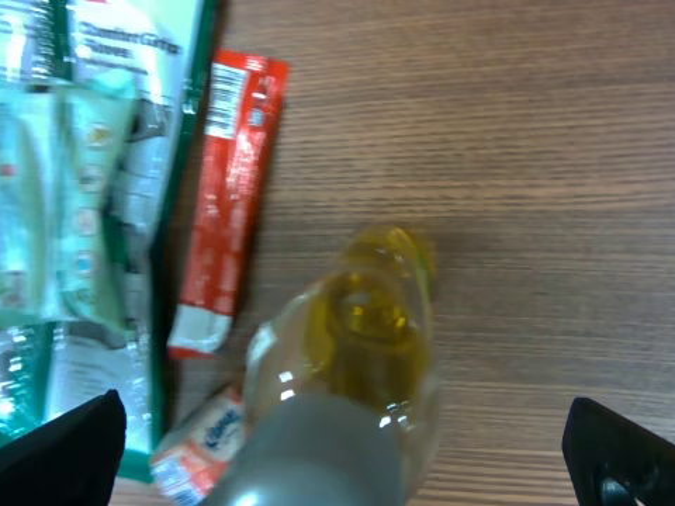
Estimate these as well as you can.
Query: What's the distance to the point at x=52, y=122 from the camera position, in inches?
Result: roughly 7.7 in
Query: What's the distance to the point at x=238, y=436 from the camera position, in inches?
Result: roughly 8.6 in
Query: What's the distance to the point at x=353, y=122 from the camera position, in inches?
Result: roughly 8.2 in
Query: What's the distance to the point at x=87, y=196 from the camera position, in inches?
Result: roughly 7.8 in
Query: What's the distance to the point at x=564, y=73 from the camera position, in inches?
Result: roughly 7.5 in
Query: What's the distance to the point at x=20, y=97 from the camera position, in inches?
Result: roughly 7.7 in
